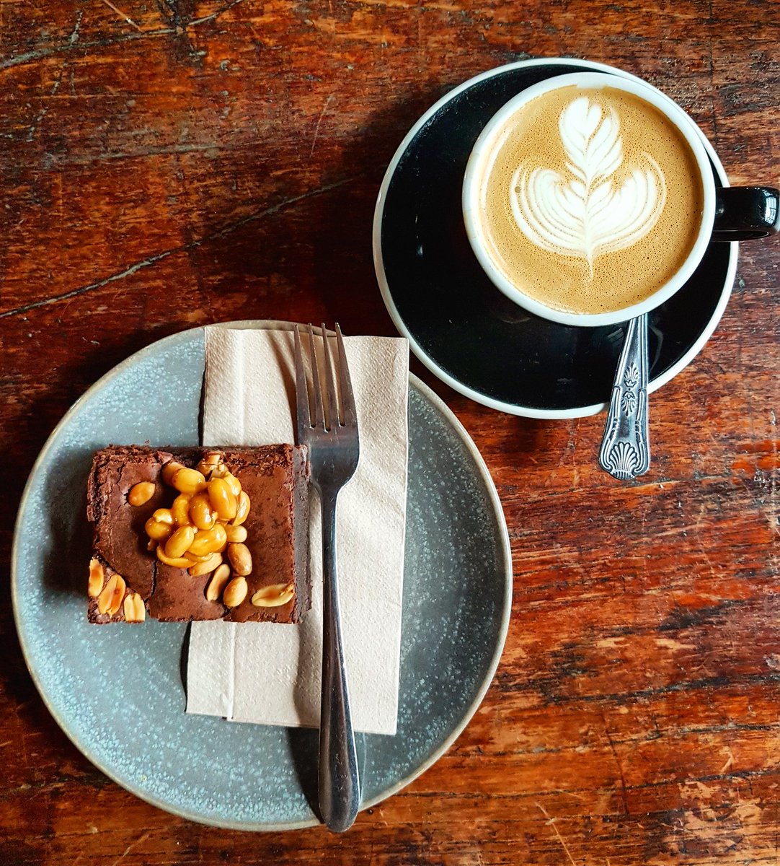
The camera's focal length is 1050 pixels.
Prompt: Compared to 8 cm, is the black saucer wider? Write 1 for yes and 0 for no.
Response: 1

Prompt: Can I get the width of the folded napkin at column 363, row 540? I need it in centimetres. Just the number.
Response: 9.1

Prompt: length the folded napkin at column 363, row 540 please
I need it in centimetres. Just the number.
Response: 15.8

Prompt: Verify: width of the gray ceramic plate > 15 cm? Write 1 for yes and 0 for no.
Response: 1

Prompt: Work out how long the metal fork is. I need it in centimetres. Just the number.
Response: 20.1

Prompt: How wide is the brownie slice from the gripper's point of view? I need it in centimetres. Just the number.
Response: 8.4

